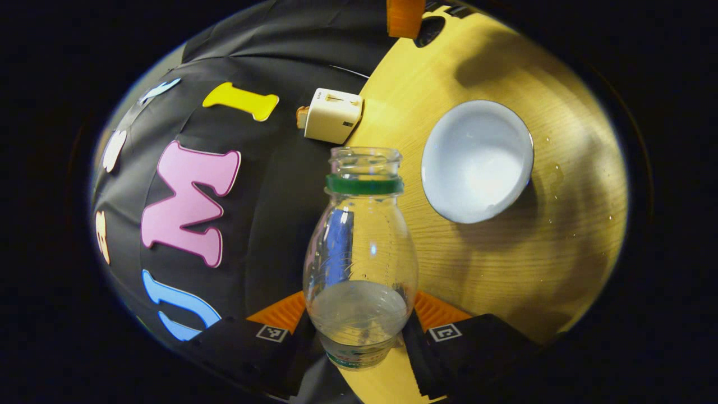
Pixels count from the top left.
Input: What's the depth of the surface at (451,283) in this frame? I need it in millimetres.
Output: 126 millimetres
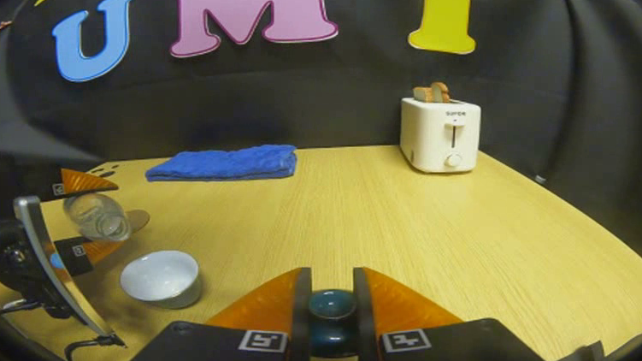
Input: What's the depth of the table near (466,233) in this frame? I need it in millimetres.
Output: 320 millimetres
